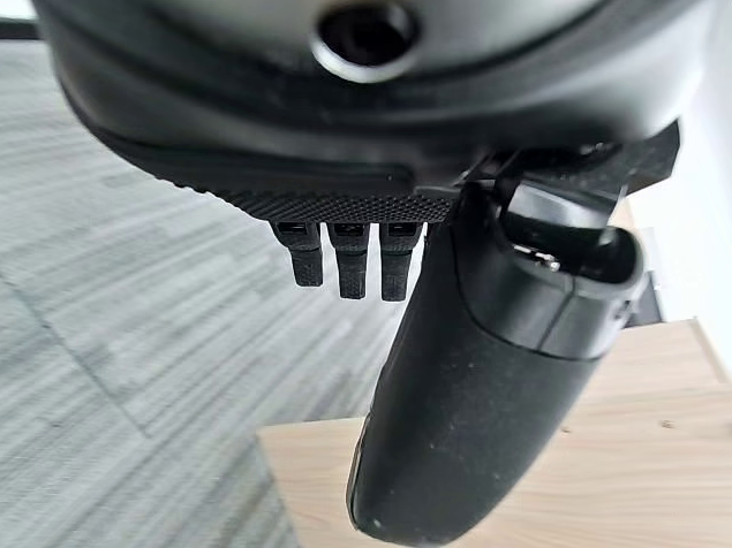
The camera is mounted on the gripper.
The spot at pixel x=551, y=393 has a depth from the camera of 6.3 cm.
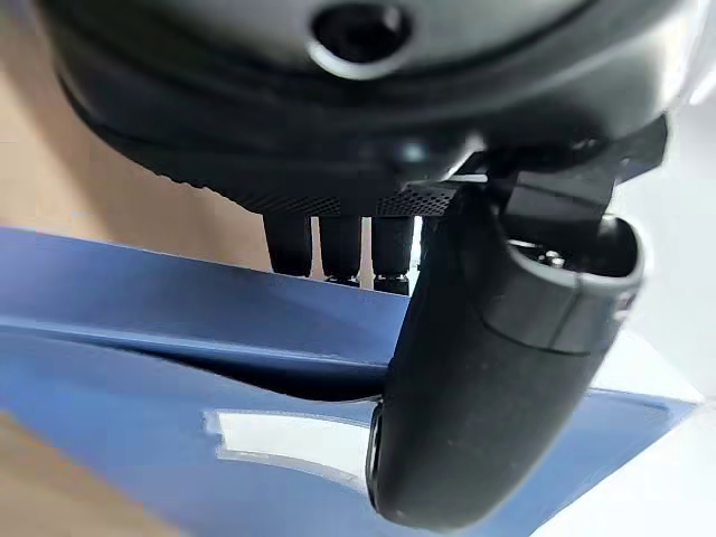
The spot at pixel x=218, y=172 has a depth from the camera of 7.1 cm.
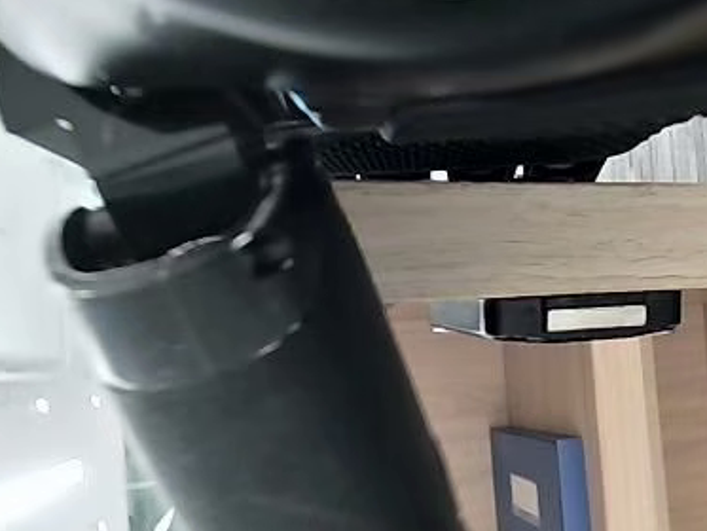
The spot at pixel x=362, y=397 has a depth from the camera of 6.1 cm.
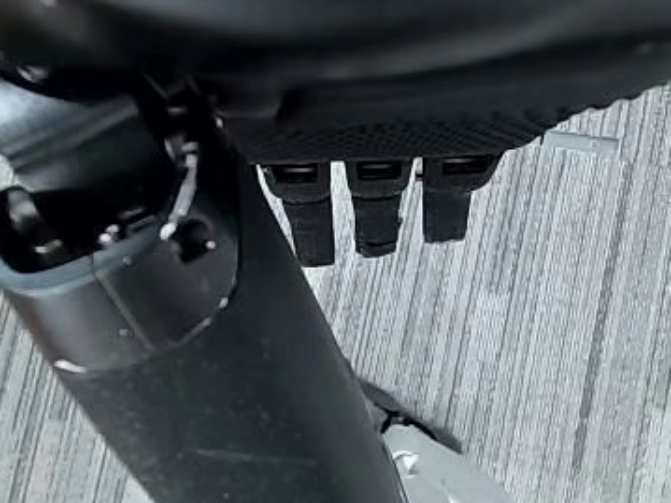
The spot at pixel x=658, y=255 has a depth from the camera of 61.8 cm.
